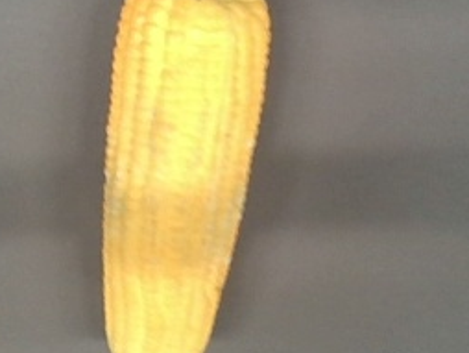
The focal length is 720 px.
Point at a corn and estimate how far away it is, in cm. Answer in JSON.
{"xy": [192, 30], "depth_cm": 21.8}
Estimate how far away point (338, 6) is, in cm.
25.9
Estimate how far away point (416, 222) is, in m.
0.290
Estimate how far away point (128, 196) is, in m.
0.239
